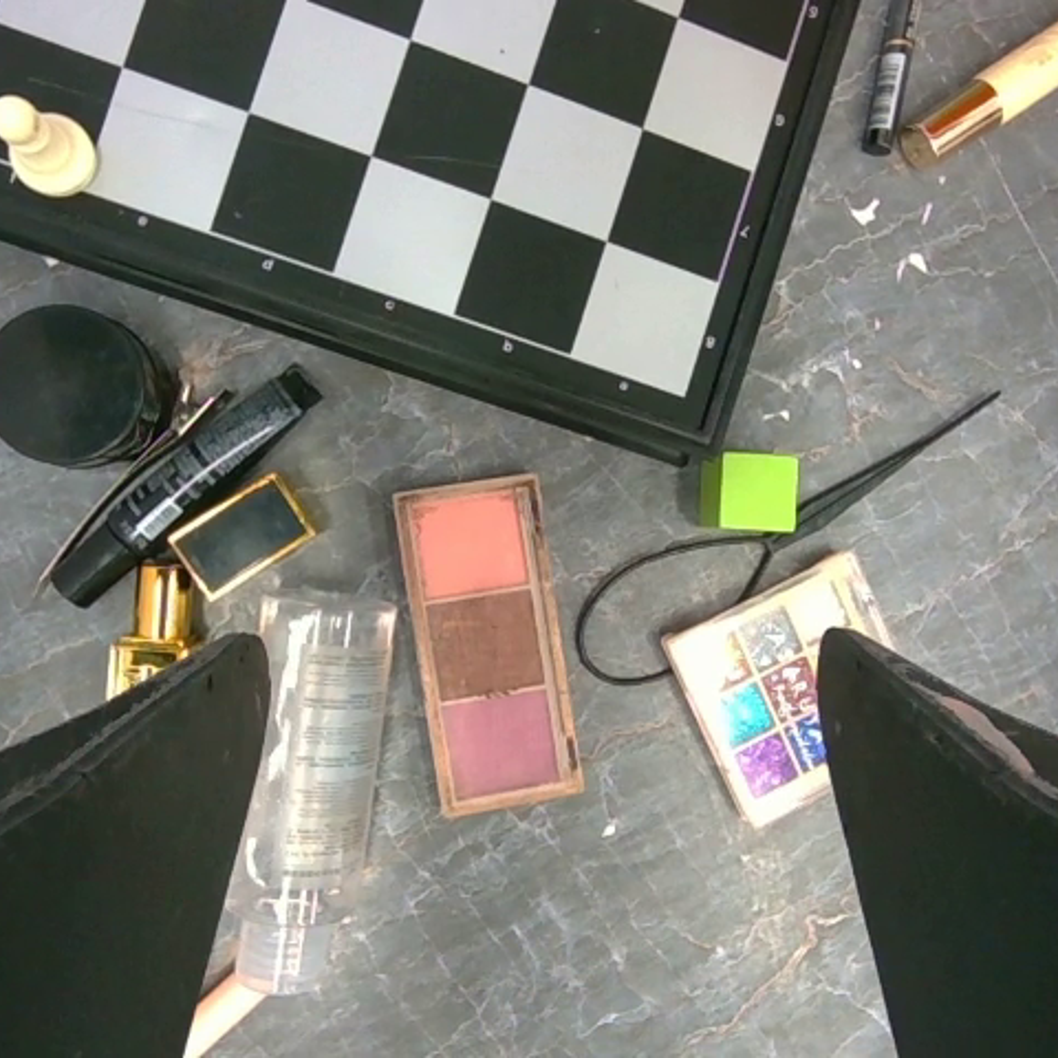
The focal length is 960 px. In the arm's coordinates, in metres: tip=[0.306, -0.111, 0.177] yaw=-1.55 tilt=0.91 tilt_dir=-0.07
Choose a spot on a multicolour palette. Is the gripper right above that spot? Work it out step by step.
Multicolour palette: pixel (486, 629)
Going straight down, the gripper lands at: (489, 602)
Error right in the image: about -0.001 m
Error up in the image: about -0.009 m
Image right, in the arm's axes = (cos(yaw), sin(yaw)) = (cos(-1.55), sin(-1.55)) = (0.021, -1.000)
Image up, in the arm's axes = (-sin(yaw), cos(yaw)) = (1.000, 0.021)
Move = error right * image right + error up * image up = -0.001 * (0.021, -1.000) + (-0.009) * (1.000, 0.021) = (-0.009, 0.001) m
New position = tip + move = (0.306, -0.111) + (-0.009, 0.001) = (0.297, -0.110) m
Distance to move = sqrt((-0.009)^2 + 0.001^2) = 0.009 m
Lined up (within 0.02 m)? 0.009 < 0.02, so yes
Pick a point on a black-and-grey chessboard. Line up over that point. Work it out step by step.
Black-and-grey chessboard: pixel (468, 186)
Going straight down, the gripper lands at: (489, 602)
Error right in the image: about -0.007 m
Error up in the image: about 0.120 m
Image right, in the arm's axes = (cos(yaw), sin(yaw)) = (cos(-1.55), sin(-1.55)) = (0.021, -1.000)
Image up, in the arm's axes = (-sin(yaw), cos(yaw)) = (1.000, 0.021)
Move = error right * image right + error up * image up = -0.007 * (0.021, -1.000) + 0.120 * (1.000, 0.021) = (0.120, 0.010) m
New position = tip + move = (0.306, -0.111) + (0.120, 0.010) = (0.426, -0.101) m
Distance to move = sqrt(0.120^2 + 0.010^2) = 0.120 m
Already lined up (within 0.02 m)? 0.120 >= 0.02, so no
